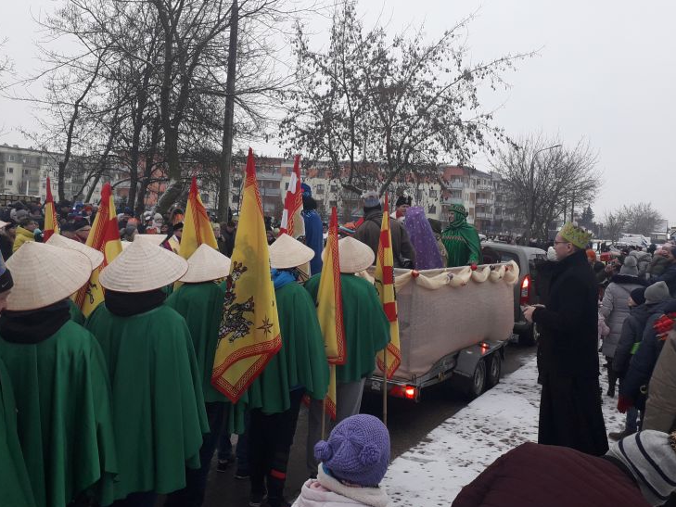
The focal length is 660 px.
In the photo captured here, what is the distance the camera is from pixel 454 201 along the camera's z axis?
33.8 feet

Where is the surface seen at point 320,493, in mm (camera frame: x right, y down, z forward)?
(-68, 932, 2556)

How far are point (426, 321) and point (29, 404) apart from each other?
178 inches

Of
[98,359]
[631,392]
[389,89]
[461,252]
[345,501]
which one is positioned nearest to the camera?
[345,501]

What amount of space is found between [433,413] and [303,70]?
34.1 ft

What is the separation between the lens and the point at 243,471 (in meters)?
5.80

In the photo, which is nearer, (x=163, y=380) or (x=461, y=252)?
(x=163, y=380)

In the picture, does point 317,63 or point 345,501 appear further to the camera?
point 317,63

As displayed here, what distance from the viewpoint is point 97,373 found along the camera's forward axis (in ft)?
10.4

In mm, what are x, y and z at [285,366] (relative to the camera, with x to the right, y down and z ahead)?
(-388, 833, 4846)

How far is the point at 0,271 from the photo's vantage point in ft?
8.98

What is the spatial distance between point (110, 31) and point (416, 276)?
11.8m

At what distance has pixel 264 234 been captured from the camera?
14.8 ft

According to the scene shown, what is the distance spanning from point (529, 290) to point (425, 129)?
629cm

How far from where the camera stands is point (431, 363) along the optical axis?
7.09m

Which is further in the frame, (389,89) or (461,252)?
(389,89)

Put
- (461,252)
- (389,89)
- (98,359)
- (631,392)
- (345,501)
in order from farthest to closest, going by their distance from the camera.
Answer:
(389,89) → (461,252) → (631,392) → (98,359) → (345,501)

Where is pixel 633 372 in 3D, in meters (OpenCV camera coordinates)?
(2.20, 0.88, 4.84)

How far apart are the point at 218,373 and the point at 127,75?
12971mm

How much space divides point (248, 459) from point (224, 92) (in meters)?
9.96

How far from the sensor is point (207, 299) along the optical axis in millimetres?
4724

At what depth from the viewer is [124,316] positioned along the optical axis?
368cm

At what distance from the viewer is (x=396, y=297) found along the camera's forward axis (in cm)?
672
